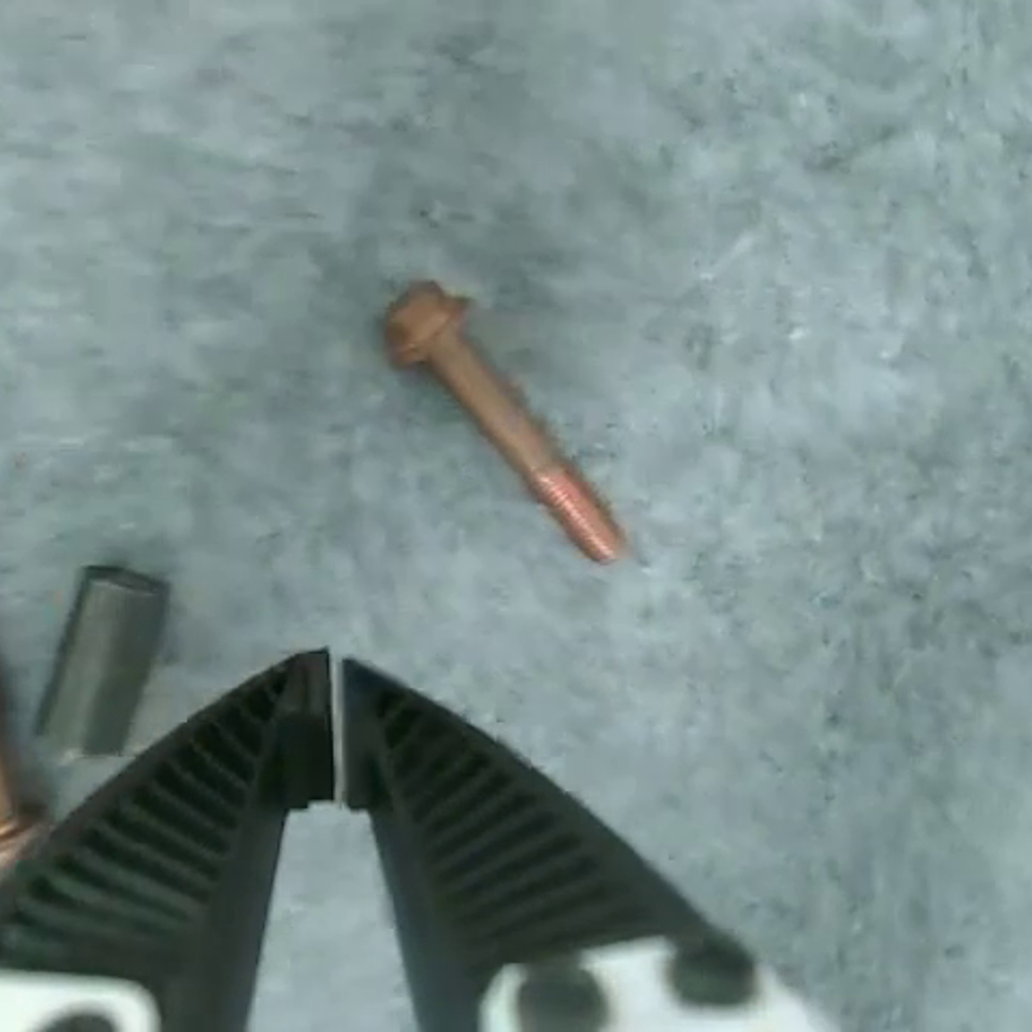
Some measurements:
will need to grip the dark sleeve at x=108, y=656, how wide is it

1.8 cm

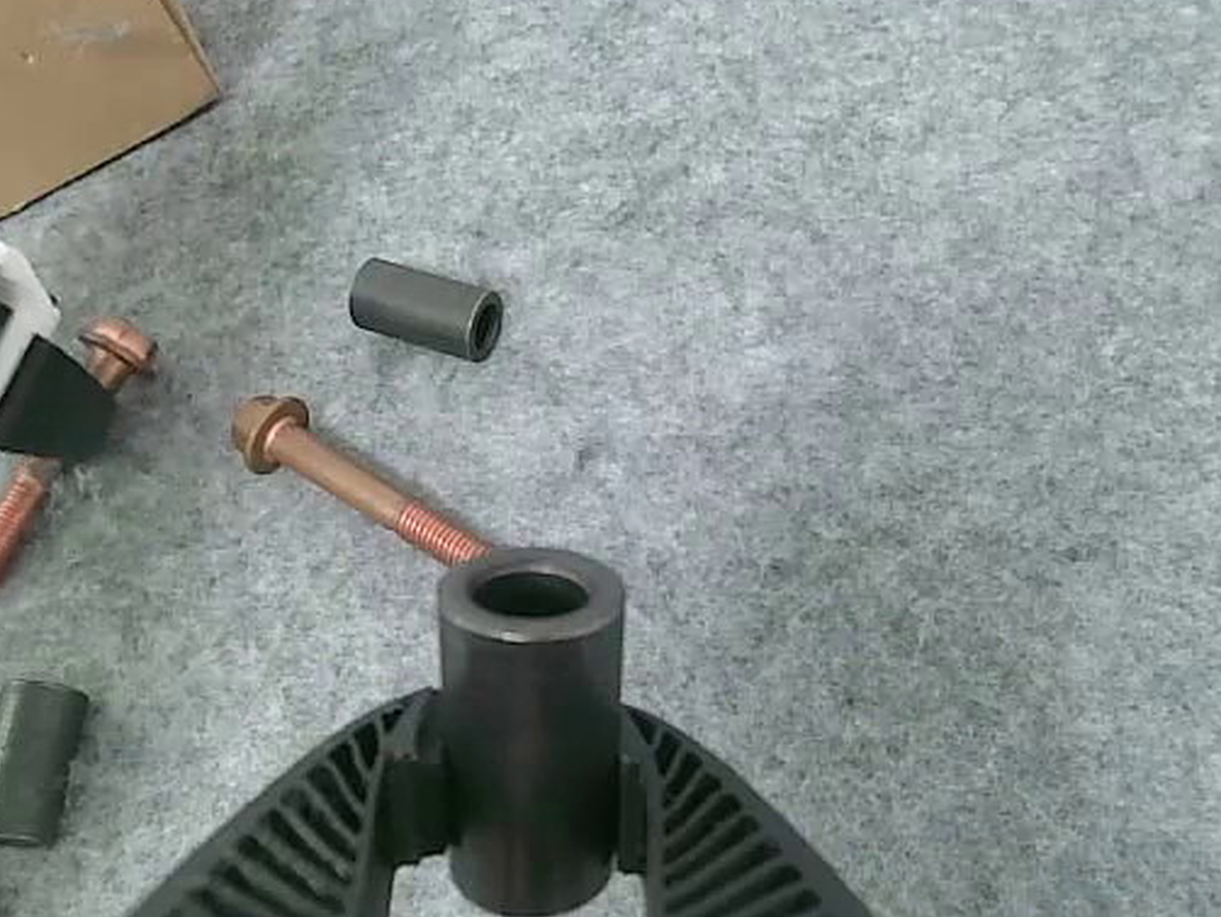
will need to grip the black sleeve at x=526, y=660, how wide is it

2.0 cm

